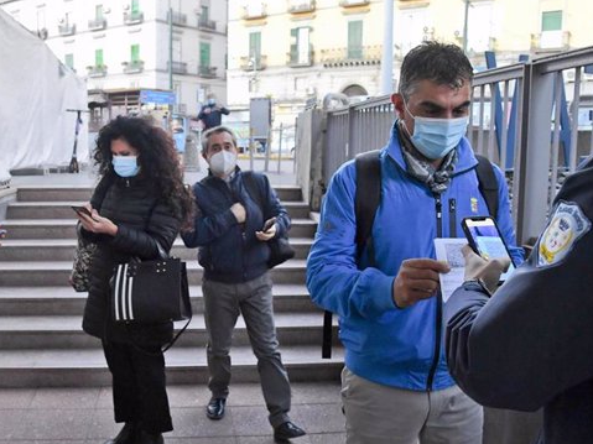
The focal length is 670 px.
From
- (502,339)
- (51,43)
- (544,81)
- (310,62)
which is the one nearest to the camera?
(502,339)

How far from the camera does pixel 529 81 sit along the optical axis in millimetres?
3105

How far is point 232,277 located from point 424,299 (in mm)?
2434

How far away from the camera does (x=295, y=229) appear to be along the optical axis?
24.2 feet

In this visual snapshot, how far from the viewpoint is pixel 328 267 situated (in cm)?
220

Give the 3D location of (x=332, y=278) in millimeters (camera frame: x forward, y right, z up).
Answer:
(2186, 117, -186)

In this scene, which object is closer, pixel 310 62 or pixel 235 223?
pixel 235 223

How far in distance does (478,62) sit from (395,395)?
117ft

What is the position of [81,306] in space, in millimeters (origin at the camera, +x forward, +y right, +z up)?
(5875, -1904, -744)

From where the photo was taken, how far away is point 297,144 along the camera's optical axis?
30.1 feet

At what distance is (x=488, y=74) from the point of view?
347 centimetres

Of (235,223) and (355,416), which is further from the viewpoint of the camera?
(235,223)

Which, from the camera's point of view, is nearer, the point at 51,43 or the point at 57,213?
the point at 57,213

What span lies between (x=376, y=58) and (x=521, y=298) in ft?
132

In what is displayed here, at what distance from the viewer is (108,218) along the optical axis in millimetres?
3728

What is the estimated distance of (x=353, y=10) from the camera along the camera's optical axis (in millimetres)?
40518

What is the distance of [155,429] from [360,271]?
84.8 inches

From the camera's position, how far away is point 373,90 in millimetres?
40270

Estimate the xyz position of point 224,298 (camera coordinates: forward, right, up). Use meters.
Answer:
(4.36, -0.47, -0.50)

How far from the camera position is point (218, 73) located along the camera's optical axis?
53.0m

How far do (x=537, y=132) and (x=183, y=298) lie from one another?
213 cm

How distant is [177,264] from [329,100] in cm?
449

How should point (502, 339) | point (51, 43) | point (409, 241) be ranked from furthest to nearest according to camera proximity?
point (51, 43), point (409, 241), point (502, 339)
